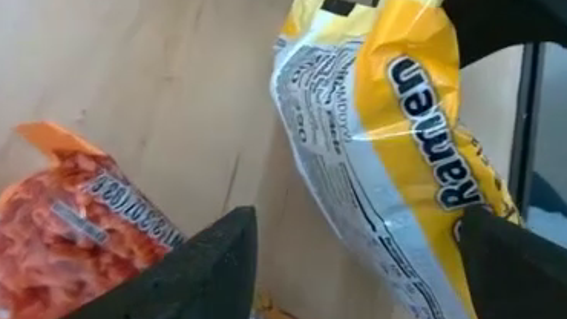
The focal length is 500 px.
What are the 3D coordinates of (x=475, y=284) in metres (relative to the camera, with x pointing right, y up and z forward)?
(0.038, -0.024, 0.096)

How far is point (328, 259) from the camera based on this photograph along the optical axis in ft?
0.637

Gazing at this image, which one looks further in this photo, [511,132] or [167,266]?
[511,132]

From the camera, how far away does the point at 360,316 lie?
20.0 cm

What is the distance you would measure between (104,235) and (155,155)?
0.047 m

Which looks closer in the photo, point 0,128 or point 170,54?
point 0,128

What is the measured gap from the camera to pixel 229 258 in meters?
0.084

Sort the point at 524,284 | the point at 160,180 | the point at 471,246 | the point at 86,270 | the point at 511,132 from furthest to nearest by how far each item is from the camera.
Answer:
the point at 511,132 → the point at 160,180 → the point at 86,270 → the point at 471,246 → the point at 524,284

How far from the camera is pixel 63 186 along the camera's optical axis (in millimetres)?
121

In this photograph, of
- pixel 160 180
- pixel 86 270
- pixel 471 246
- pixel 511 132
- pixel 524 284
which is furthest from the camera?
pixel 511 132

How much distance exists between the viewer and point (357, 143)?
4.49 inches

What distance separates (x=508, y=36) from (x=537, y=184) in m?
0.735

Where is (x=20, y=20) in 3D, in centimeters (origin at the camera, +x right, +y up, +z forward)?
(-7.5, 4.0, 14.5)

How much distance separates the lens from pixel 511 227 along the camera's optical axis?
90 millimetres

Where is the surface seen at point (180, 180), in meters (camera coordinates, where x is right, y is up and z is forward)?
(-0.034, -0.007, 0.166)

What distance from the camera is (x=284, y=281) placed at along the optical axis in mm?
184

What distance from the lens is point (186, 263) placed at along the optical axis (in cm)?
7.9

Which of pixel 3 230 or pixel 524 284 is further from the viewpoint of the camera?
pixel 3 230

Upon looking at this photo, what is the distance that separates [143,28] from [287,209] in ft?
0.264

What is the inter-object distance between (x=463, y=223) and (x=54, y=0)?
0.429 feet

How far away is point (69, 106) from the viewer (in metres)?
0.151

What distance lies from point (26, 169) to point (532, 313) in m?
0.132

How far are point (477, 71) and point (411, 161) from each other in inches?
6.25
